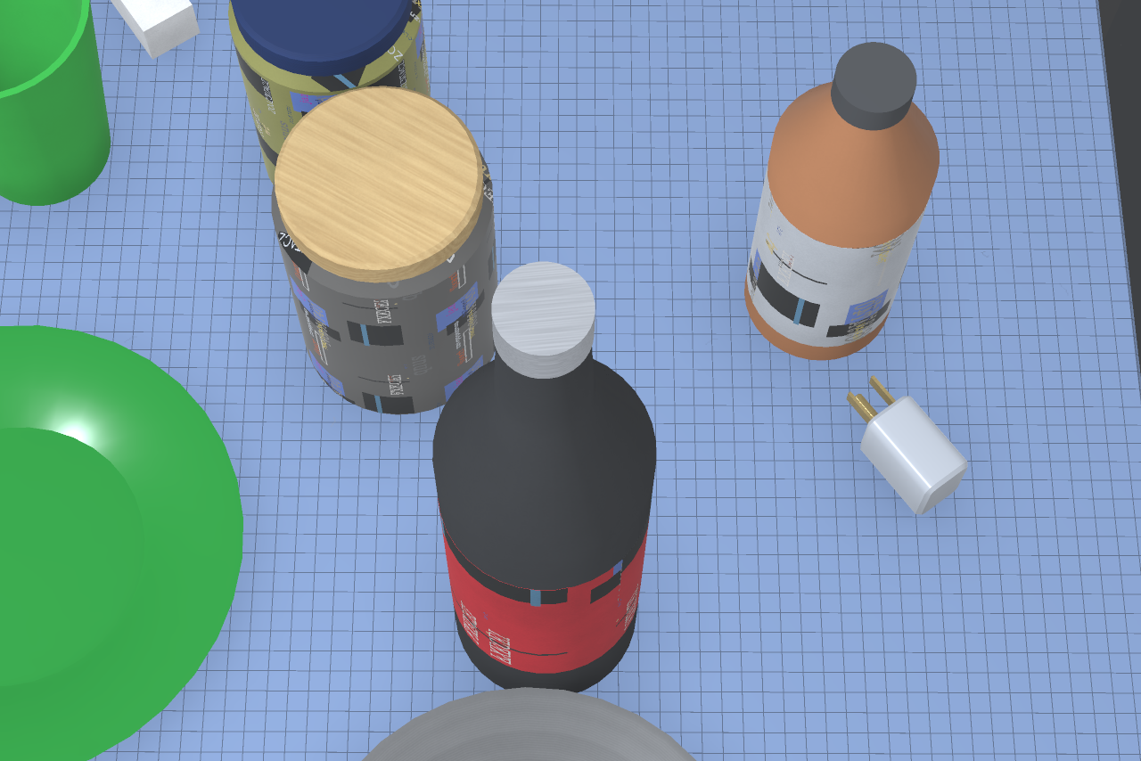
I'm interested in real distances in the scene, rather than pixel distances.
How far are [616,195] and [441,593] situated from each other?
7.99 inches

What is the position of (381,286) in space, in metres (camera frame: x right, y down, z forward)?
(-0.072, -0.036, 0.807)

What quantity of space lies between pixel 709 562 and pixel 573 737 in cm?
9.9

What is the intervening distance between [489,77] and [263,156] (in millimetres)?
116

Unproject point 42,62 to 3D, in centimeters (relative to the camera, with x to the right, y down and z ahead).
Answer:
(-24.0, -14.4, 96.4)

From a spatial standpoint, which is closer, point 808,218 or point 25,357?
point 808,218

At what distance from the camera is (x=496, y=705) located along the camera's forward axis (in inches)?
33.55

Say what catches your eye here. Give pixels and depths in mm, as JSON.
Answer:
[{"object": "charger", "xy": [909, 450], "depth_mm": 884}, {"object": "jar", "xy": [388, 247], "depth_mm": 795}]

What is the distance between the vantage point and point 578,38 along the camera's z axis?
0.999m

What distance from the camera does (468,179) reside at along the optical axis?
2.646 feet

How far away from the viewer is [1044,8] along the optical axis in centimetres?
100.7

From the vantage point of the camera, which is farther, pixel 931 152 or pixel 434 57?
pixel 434 57

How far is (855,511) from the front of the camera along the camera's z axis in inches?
35.76

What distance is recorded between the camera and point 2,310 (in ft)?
3.090

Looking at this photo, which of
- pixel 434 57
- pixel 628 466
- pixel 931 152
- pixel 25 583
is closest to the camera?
pixel 628 466

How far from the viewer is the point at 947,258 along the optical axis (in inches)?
37.62

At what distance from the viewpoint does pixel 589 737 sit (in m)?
0.853

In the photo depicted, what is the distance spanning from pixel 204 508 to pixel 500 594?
19.2 centimetres
